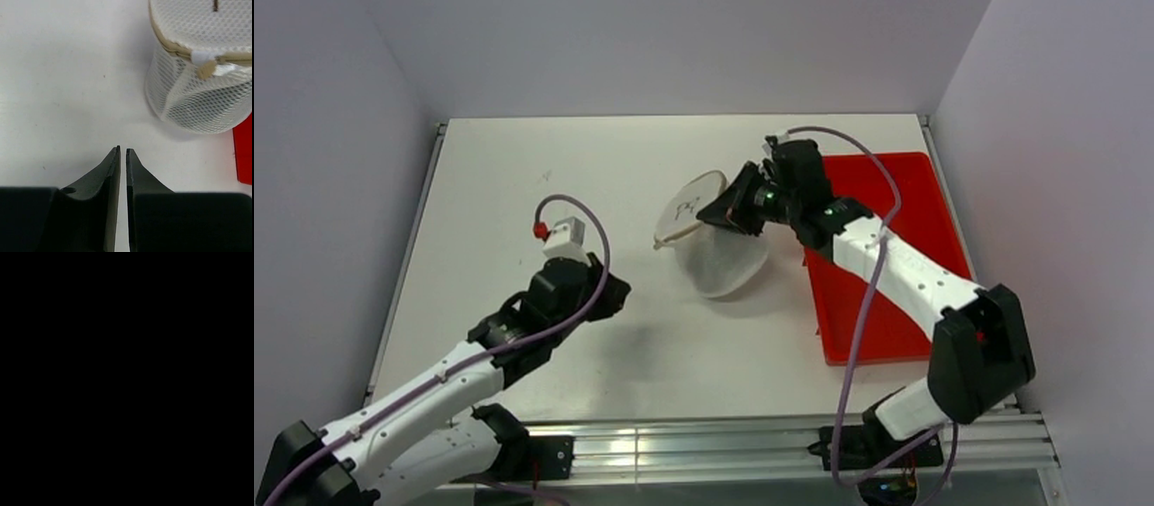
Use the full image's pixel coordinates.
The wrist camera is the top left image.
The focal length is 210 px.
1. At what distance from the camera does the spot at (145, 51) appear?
32.2 centimeters
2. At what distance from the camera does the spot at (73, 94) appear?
26.1 centimeters
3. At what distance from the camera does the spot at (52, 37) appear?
25.2 centimeters
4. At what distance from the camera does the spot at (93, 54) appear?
27.8 centimeters
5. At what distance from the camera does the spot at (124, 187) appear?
7.7 centimeters
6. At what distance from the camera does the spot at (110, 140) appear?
28.3 centimeters
